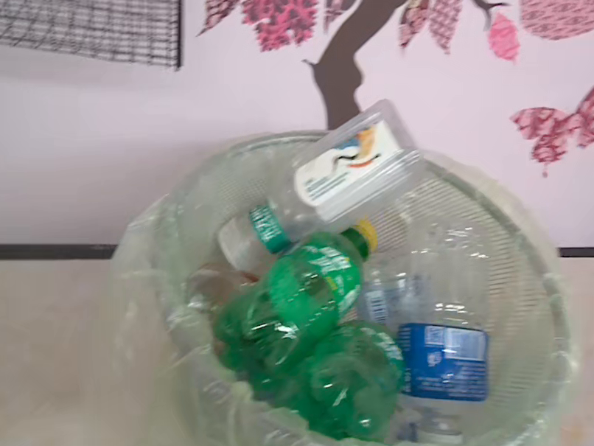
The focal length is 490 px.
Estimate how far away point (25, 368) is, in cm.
51.9
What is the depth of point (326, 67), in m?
0.59
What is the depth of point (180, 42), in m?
0.51
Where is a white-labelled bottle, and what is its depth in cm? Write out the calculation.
Pixel: (360, 164)
Edge pixels: (294, 157), (337, 229)
Apparent size = sqrt((337 - 294)^2 + (229 - 157)^2) = 84 px
Physical size ≈ 6.1 cm
Distance = focal length * physical size / apparent size = 490 * 6.1 / 84 = 35.6 cm
